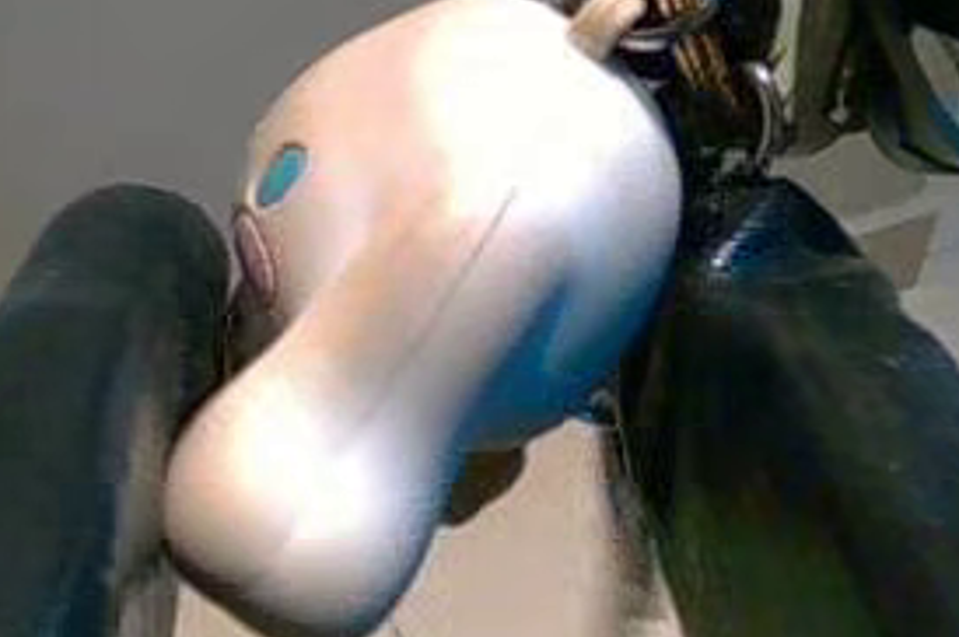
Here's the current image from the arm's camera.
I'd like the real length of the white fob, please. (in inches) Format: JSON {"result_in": 1.5}
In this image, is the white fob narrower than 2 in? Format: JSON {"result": true}
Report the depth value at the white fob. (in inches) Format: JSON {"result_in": 3.1}
